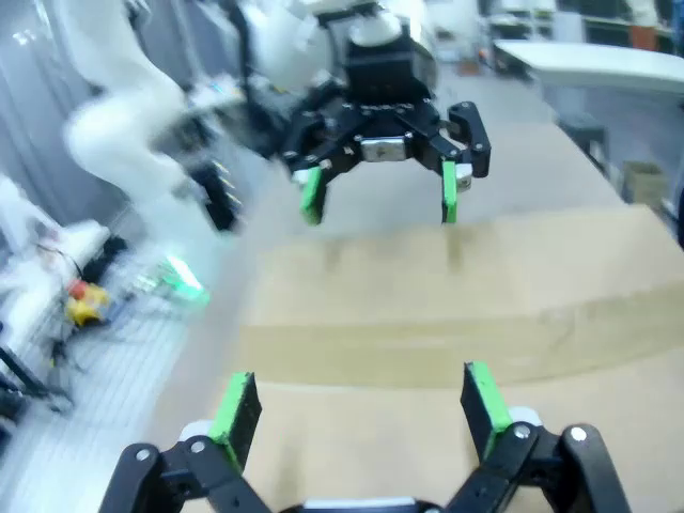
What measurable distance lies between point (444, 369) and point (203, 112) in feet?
6.83

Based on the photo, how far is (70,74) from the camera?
2424mm

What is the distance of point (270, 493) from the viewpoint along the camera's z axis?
179 mm

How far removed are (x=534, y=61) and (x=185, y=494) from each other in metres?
1.57

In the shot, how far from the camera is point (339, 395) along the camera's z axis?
0.719 ft

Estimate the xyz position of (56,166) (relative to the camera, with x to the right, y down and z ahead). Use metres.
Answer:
(-2.287, -0.780, 2.424)

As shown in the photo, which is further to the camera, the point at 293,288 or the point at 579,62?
the point at 579,62

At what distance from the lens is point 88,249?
2.668 ft

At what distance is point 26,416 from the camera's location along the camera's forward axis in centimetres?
53.6

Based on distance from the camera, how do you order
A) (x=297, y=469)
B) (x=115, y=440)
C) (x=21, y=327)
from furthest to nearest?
(x=21, y=327) → (x=115, y=440) → (x=297, y=469)

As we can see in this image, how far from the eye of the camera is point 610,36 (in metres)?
3.86

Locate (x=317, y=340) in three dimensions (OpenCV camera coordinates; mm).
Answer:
(-17, 51, 257)

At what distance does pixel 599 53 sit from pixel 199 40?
4.57m

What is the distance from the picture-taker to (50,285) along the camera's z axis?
2.374ft

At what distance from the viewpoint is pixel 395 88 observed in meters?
0.27

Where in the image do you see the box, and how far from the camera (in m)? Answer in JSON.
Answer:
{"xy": [449, 322], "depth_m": 0.244}

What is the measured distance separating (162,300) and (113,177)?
0.29m

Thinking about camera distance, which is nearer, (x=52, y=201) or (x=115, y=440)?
(x=115, y=440)
